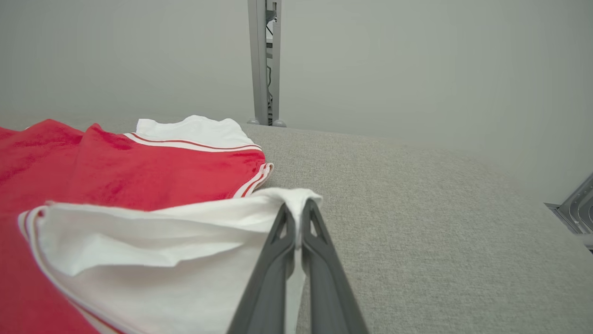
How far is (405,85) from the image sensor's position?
0.576m

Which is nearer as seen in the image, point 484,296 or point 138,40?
point 484,296

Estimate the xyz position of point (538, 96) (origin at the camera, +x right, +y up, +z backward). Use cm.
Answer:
(58.5, 17.1, -55.4)

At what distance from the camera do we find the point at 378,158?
307 millimetres

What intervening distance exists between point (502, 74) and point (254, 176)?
64.1 centimetres

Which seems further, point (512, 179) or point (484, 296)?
point (512, 179)

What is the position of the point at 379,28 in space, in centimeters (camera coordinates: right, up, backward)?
(17.7, 29.5, -51.8)

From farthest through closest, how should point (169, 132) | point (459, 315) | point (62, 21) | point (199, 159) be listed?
point (62, 21) → point (169, 132) → point (199, 159) → point (459, 315)

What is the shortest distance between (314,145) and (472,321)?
0.788 feet

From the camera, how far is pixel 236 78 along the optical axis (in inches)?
23.60

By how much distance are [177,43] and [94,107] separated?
0.329 m

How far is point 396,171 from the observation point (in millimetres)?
282

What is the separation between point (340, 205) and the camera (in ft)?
0.724

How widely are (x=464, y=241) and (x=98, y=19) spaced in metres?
0.798

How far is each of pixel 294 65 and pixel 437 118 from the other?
388 millimetres

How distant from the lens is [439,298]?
15.6 cm

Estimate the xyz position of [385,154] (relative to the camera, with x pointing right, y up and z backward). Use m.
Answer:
(0.121, 0.016, -0.320)

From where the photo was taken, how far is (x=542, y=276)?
0.589 ft

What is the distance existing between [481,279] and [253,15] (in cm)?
59.2

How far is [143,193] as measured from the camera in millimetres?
197

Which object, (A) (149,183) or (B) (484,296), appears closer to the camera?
(B) (484,296)

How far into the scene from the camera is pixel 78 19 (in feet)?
1.753

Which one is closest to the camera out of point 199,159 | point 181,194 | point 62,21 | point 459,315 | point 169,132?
point 459,315
